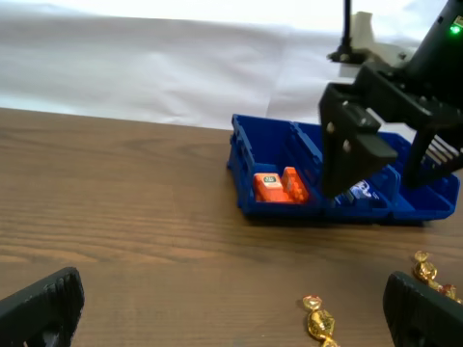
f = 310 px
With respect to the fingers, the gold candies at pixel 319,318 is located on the right.
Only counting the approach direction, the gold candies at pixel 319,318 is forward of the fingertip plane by 0.126 m.
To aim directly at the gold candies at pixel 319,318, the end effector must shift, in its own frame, down.
